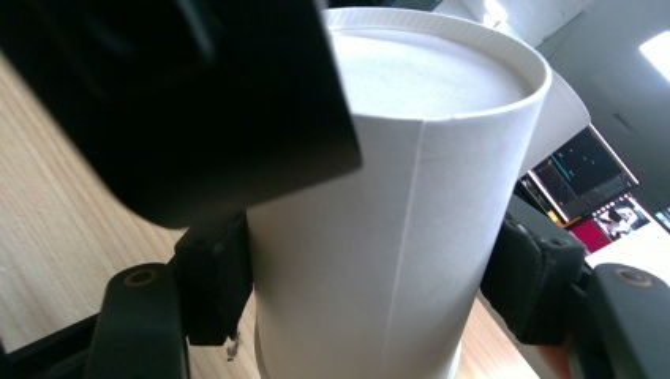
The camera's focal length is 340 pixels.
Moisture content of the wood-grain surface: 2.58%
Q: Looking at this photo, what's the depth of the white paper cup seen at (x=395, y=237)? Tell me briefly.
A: 5.7 cm, roughly.
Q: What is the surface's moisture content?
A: 2.58%
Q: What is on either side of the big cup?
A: Dark gripper jaws
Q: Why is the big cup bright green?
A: The big cup is white, not green.
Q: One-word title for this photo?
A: Grasp
